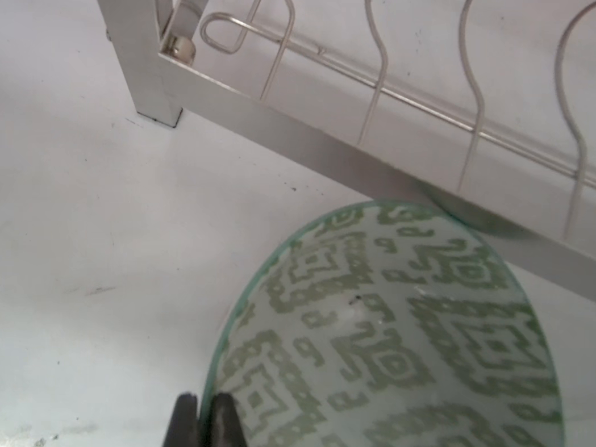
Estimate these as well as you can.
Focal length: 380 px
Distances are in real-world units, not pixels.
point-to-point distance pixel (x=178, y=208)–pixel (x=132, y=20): 3.3 inches.
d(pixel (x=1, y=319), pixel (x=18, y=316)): 0.3 inches.
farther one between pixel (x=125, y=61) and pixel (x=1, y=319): Pixel (x=1, y=319).
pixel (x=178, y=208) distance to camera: 6.5 inches.
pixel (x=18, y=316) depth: 5.6 inches.
